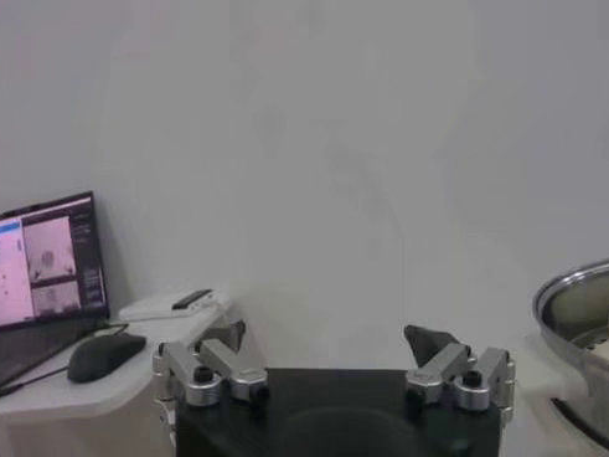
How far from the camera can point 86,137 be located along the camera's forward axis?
85.0cm

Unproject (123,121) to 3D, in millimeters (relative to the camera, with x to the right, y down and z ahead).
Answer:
(-362, -214, 821)

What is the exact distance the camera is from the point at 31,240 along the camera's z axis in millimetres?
879

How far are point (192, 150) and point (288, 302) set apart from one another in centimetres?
34.2

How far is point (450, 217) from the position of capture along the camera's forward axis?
2.238ft

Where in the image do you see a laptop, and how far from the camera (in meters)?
(31, 276), 0.876 meters

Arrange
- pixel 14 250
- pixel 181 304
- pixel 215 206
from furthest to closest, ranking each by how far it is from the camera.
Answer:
pixel 14 250 > pixel 215 206 > pixel 181 304

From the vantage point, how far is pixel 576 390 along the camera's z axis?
30.6 cm

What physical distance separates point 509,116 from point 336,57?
0.966 ft

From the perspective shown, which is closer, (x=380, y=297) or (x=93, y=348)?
(x=93, y=348)

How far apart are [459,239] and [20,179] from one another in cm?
92.6

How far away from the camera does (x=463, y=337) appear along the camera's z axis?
2.297ft

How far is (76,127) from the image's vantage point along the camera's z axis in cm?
85.3

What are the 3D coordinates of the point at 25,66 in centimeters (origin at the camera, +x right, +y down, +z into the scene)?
(-58.7, -34.0, 86.4)

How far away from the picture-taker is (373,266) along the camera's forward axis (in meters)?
0.726

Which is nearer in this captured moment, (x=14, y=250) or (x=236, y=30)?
(x=236, y=30)

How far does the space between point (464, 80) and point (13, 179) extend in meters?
0.949

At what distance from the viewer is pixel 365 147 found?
0.703m
